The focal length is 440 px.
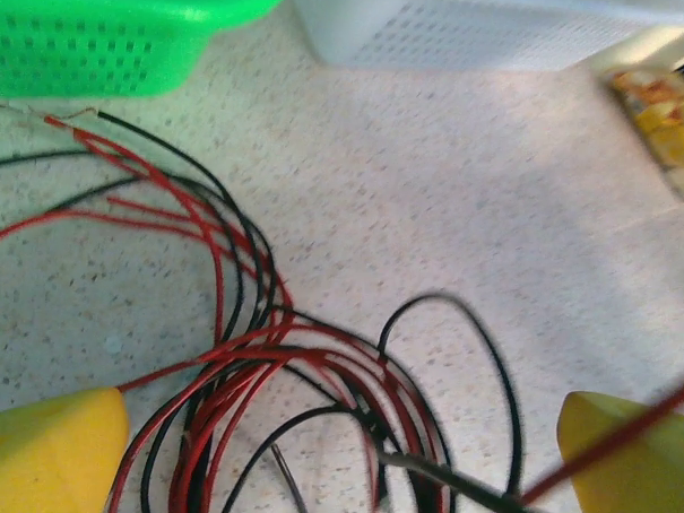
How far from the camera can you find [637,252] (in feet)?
1.281

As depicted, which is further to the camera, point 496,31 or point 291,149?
point 496,31

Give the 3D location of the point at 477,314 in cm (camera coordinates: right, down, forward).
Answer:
(8.8, 3.8, 28.7)

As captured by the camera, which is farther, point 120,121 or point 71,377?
point 120,121

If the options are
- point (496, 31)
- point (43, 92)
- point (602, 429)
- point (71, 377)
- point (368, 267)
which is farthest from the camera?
point (496, 31)

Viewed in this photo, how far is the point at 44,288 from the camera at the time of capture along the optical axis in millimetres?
188

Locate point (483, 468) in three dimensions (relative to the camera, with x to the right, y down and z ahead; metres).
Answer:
(0.080, 0.120, 0.249)

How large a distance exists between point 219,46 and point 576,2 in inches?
8.75

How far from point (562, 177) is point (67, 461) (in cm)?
40.3

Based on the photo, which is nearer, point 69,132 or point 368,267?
point 69,132

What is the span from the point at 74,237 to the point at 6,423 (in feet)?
0.488

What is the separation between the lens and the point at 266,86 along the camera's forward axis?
0.280 meters

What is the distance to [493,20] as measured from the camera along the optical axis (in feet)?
0.901

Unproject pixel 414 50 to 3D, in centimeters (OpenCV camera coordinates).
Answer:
(5.0, -14.2, 30.2)

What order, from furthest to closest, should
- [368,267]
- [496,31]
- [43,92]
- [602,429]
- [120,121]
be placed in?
1. [496,31]
2. [368,267]
3. [120,121]
4. [43,92]
5. [602,429]

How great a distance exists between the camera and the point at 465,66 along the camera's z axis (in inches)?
14.16

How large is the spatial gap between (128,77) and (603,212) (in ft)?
1.257

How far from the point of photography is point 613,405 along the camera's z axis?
0.082 meters

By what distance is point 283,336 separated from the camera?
22.1cm

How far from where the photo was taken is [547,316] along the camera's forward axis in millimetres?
314

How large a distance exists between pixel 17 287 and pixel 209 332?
8.3 cm

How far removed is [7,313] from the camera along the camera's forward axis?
180mm

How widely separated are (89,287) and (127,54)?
104 millimetres
